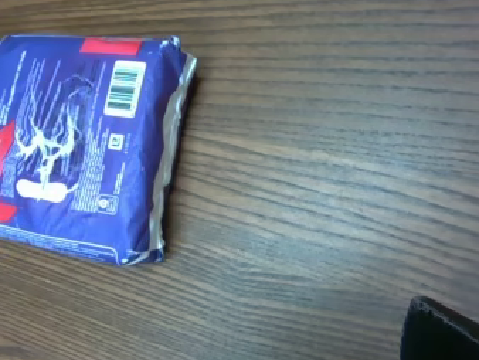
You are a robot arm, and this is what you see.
If I flick the barcode sideways toward whichever left-or-right border of the image is closest, does it go right or left?
left
Suppose the image is mirrored top-to-bottom; is the packet at (75, 142) then positioned higher in it than the barcode?
yes
